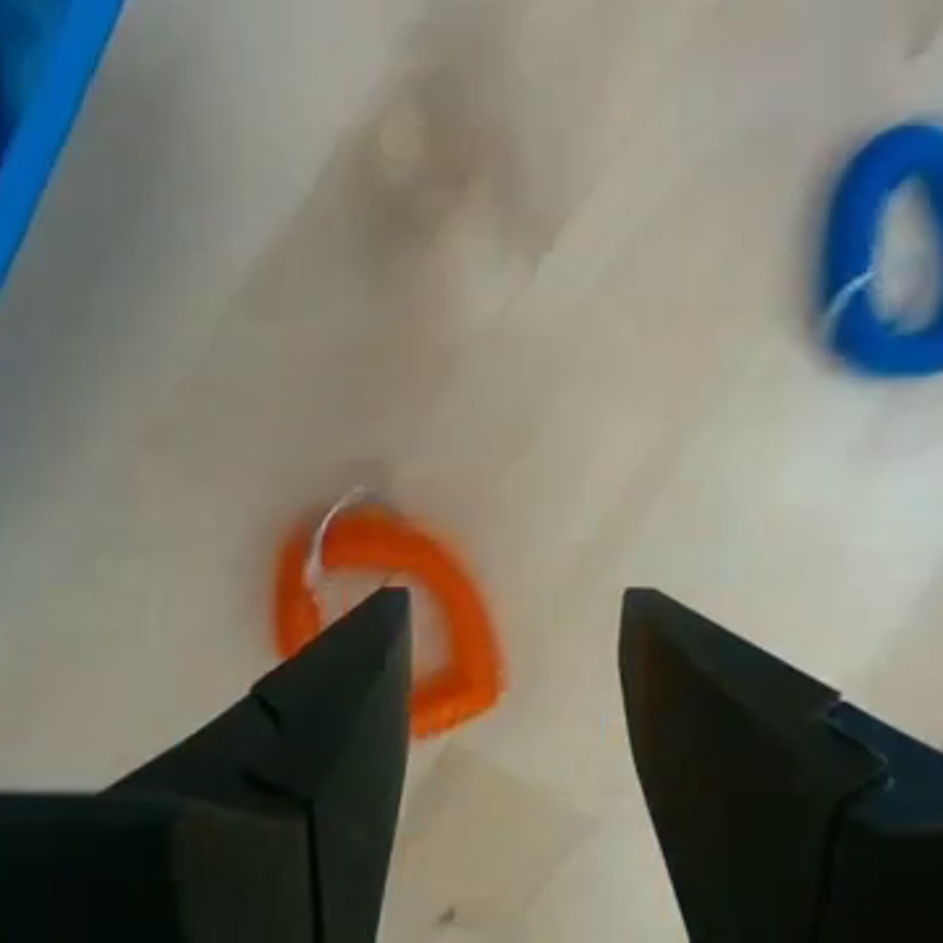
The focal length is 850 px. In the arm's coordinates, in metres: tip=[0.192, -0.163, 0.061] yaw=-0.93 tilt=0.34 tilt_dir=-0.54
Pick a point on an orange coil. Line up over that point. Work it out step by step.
Orange coil: pixel (370, 540)
Spot straight below the gripper: (377, 499)
Offset right in the picture: about -0.002 m
Offset up in the picture: about -0.008 m
Picture right, in the arm's axes = (cos(yaw), sin(yaw)) = (cos(-0.93), sin(-0.93)) = (0.598, -0.802)
Picture up, in the arm's axes = (-sin(yaw), cos(yaw)) = (0.802, 0.598)
Move = offset right * picture right + offset up * picture up = -0.002 * (0.598, -0.802) + (-0.008) * (0.802, 0.598) = (-0.008, -0.003) m
Target = tip + move = (0.192, -0.163) + (-0.008, -0.003) = (0.184, -0.166) m
Length of the move = sqrt((-0.008)^2 + (-0.003)^2) = 0.009 m
Lined up before moving (within 0.02 m)? 0.009 < 0.02, so yes
